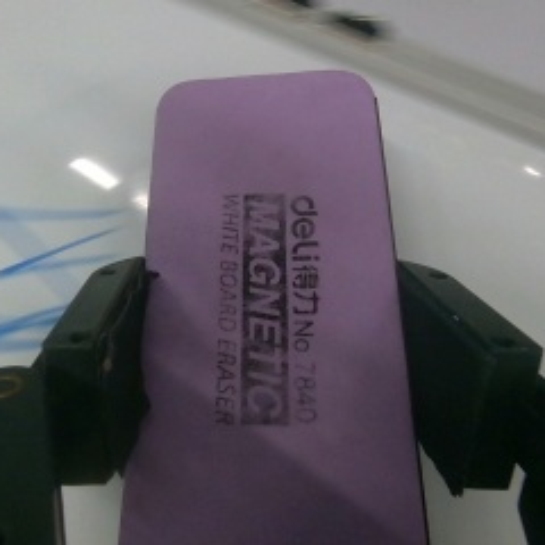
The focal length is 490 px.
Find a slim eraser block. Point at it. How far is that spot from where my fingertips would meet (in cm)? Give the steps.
Where the fingertips would meet: at (255, 310), depth ≈ 11.2 cm
Slim eraser block: at (273, 462), depth ≈ 7.6 cm
Ahead = object depth − fingertip depth = 7.6 − 11.2 = -3.6 cm
Right of the fingertips ≈ 0.0 cm
Down from the fingertips ≈ 2.1 cm
Distance = √(ahead² + right² + down²) = √((-3.6)² + 0.0² + 2.1²) = 4.2 cm
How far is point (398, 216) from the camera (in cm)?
13.4
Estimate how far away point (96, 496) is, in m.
0.109
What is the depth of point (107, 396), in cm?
7.0
